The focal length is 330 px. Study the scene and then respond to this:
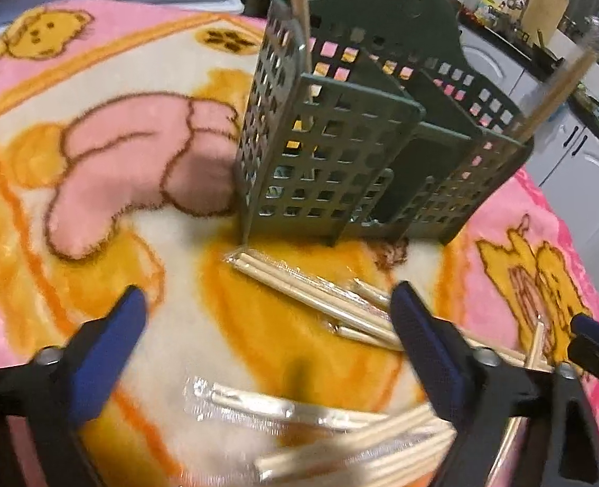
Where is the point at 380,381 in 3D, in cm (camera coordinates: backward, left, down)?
(-16.4, -4.5, 7.6)

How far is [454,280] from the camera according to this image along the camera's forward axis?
23.0 centimetres

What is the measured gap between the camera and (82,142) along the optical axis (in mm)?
183

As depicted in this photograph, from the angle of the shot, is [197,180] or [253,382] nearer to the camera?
[253,382]

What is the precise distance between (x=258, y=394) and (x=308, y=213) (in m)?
0.10

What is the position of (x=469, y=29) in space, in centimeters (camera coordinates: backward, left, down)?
(-119.7, -89.2, -101.3)

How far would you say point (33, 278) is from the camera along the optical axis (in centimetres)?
12.4

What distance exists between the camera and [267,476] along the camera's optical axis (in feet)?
0.37

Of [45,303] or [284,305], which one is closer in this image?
[45,303]

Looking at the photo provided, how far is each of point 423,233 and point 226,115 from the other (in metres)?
0.18

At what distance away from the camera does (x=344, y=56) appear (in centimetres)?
17.5

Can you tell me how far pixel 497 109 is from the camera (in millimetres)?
200

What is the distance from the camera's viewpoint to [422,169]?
17.9cm

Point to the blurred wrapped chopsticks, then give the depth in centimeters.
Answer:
[317, 460], 12.0 centimeters

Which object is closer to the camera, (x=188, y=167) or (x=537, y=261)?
(x=188, y=167)

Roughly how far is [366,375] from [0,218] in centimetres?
22.7

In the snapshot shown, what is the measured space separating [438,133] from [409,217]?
7.3 centimetres

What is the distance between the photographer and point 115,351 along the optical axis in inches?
3.18
